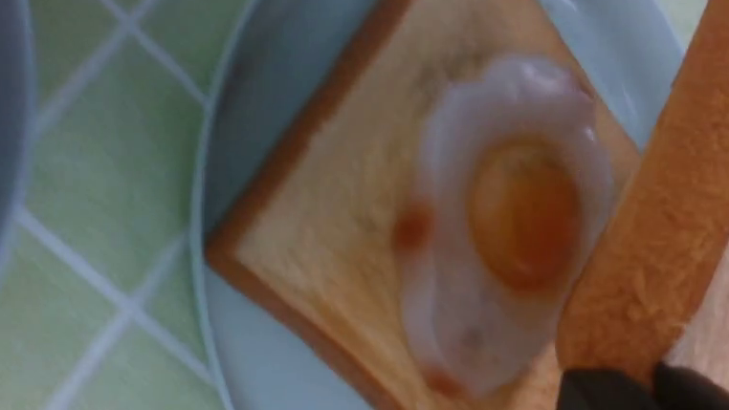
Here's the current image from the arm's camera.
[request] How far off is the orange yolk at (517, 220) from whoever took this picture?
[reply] Estimated at 22.3 cm.
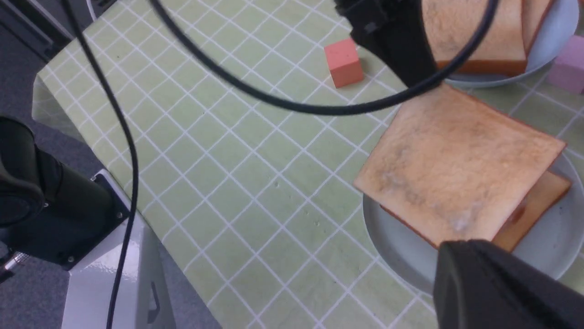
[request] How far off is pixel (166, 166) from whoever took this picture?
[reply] Estimated at 51.4 cm.
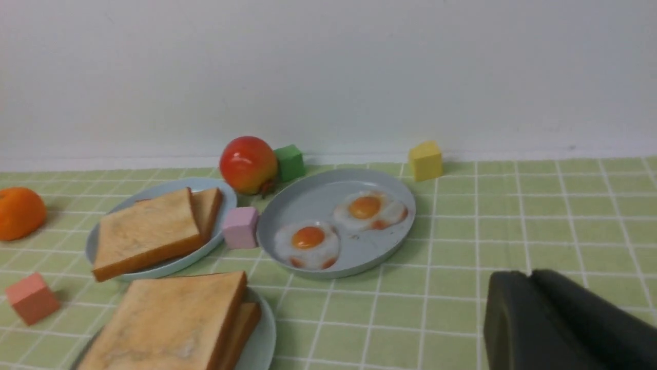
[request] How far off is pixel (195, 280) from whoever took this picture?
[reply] Estimated at 45.1 cm.
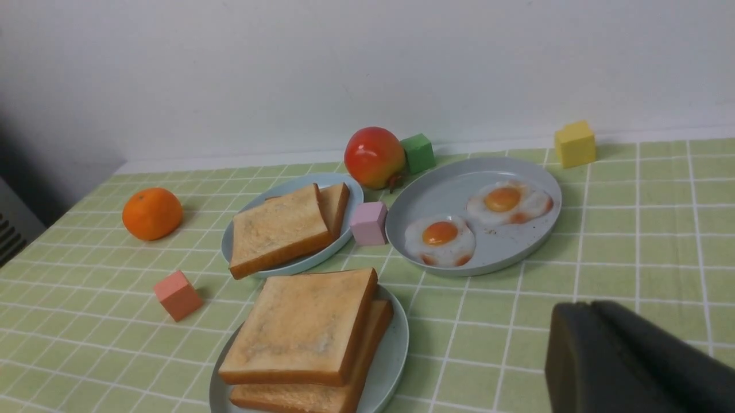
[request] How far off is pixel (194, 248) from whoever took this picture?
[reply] Estimated at 69.0 cm.
